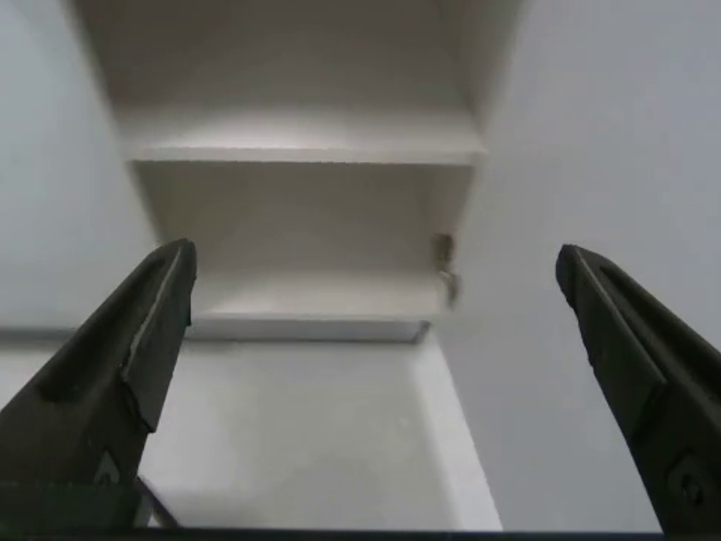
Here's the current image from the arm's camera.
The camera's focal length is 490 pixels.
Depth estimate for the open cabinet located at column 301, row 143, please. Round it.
54 cm, roughly.

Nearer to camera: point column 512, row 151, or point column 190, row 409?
point column 512, row 151

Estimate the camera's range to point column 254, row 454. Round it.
Looks like 71 cm.

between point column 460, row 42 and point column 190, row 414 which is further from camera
Point column 190, row 414, by depth.

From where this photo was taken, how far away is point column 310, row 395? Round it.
Estimated at 77 cm.

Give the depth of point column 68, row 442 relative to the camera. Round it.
Estimated at 7 cm.

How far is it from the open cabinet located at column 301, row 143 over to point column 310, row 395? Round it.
My estimate is 41 cm.

